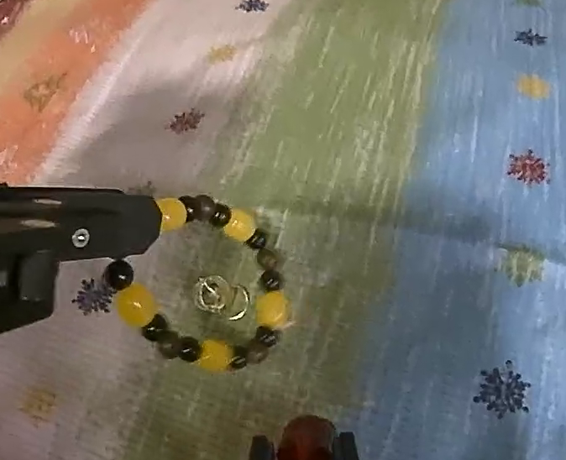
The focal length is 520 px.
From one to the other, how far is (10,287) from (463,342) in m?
0.17

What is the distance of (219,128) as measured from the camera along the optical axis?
0.936ft

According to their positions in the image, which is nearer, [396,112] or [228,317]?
[228,317]

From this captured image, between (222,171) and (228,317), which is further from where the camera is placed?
(222,171)

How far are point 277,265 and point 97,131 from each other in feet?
0.52

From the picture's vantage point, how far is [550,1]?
0.32 m

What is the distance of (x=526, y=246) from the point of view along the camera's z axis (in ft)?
0.70

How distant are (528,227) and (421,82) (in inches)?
4.28

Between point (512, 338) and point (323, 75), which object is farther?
point (323, 75)

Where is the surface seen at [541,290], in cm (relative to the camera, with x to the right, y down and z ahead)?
(11.1, 2.2, 20.1)

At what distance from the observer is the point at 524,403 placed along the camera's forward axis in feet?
0.58

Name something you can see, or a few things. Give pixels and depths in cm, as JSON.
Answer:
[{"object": "small shiny gold trinket", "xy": [222, 295], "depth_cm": 22.7}]

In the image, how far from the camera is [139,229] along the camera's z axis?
0.502 ft

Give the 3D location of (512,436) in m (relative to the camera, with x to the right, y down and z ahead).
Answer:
(0.088, 0.075, 0.170)

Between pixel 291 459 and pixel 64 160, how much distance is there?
0.814 ft

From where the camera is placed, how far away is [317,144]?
0.27 m

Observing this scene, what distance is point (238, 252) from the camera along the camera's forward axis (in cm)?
23.7

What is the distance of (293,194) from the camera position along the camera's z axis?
25.0 cm
